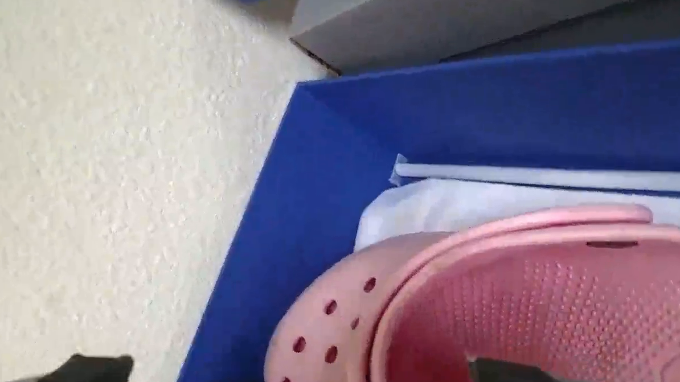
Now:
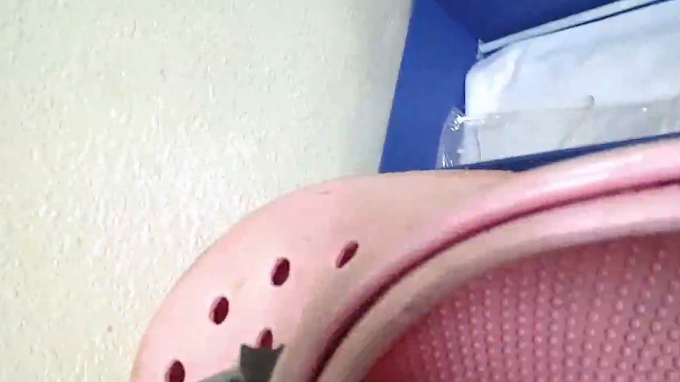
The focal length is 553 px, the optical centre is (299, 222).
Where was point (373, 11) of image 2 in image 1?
[250, 92]
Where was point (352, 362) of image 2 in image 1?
moved
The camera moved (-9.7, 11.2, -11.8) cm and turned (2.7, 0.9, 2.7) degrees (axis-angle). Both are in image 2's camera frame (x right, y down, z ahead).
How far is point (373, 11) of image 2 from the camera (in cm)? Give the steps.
Same point in image 1: (250, 92)
Lens distortion: small
Without the rotation = (250, 92) rotated by (-2.7, -0.9, -2.7) degrees = (236, 122)
Parallax in x = 236 - 373 = -137 px
Pixels from centre = 236 - 299 = -63 px
Depth = (focal length * move right - pixels from centre * move ahead) / parallax = (553 * (-9.7) - (-63) * (-11.8)) / (-137) = (-5364.1 - 743.4) / (-137) = -6107.5 / (-137) = 44.6 cm
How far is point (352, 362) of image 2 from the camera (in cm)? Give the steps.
Same point in image 1: it moved, so can't triangulate
Depth by eye ~ 8.7 cm
